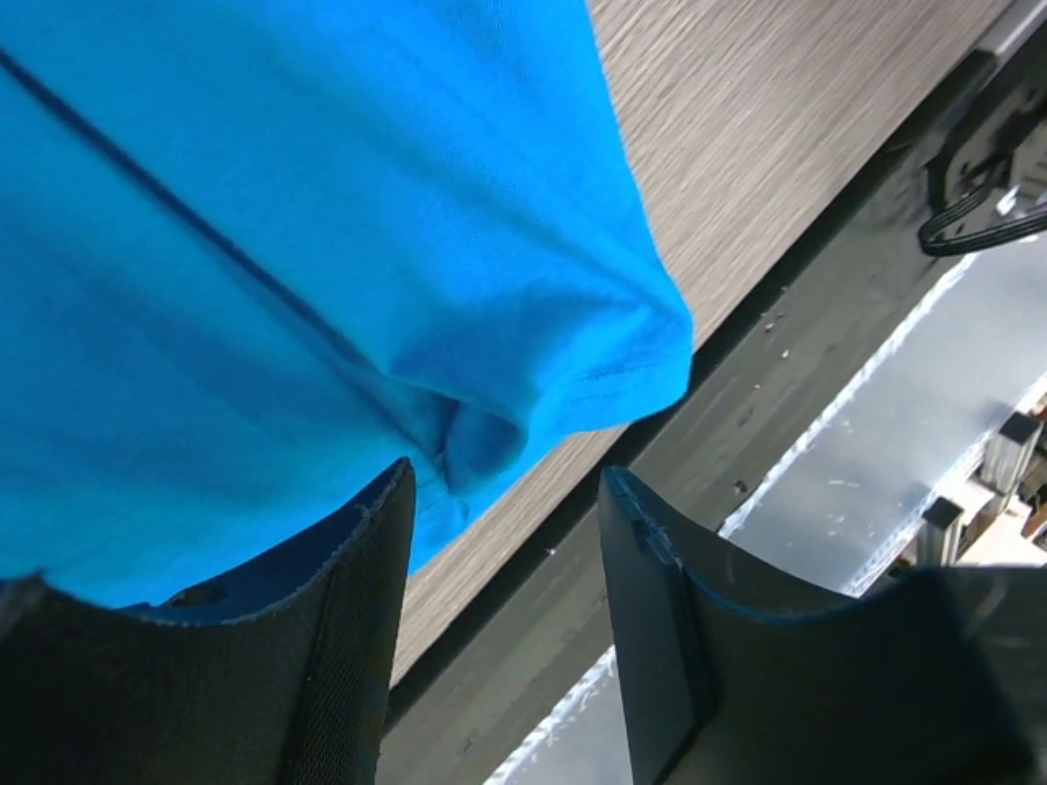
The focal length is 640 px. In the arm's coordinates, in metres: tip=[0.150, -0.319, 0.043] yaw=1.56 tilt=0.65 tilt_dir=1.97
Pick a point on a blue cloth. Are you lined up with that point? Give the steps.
Blue cloth: pixel (413, 159)
Going straight down, the gripper lands at: (492, 456)
Offset right in the picture ~ -0.007 m
Offset up in the picture ~ 0.068 m
Picture right, in the arm's axes = (cos(yaw), sin(yaw)) = (cos(1.56), sin(1.56)) = (0.011, 1.000)
Picture up, in the arm's axes = (-sin(yaw), cos(yaw)) = (-1.000, 0.011)
Move = offset right * picture right + offset up * picture up = -0.007 * (0.011, 1.000) + 0.068 * (-1.000, 0.011) = (-0.068, -0.006) m
New position = tip + move = (0.150, -0.319) + (-0.068, -0.006) = (0.082, -0.325) m
Length of the move = sqrt((-0.068)**2 + (-0.006)**2) = 0.068 m
Lined up (within 0.02 m)? 0.068 >= 0.02, so no
